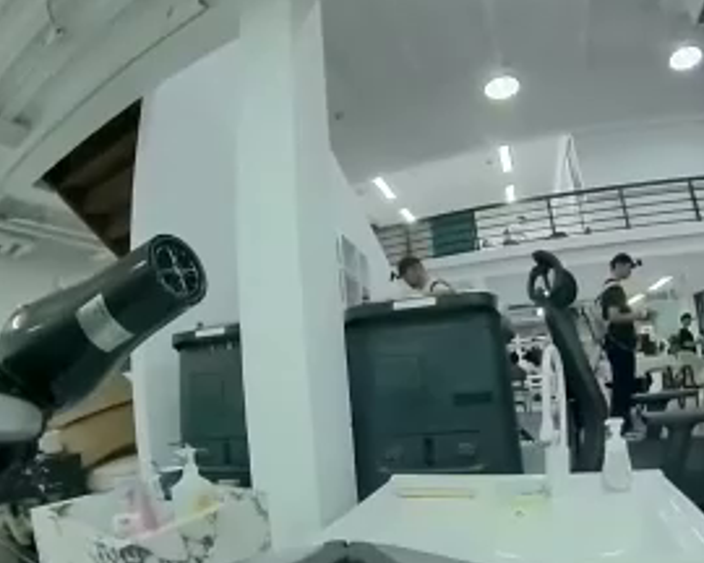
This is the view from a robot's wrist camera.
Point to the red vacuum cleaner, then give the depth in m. There isn't a red vacuum cleaner in this view.
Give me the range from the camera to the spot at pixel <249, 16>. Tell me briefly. From where the picture was taken, the spot at pixel <249, 16> is about 1.37 metres away.
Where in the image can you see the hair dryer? <97, 316>
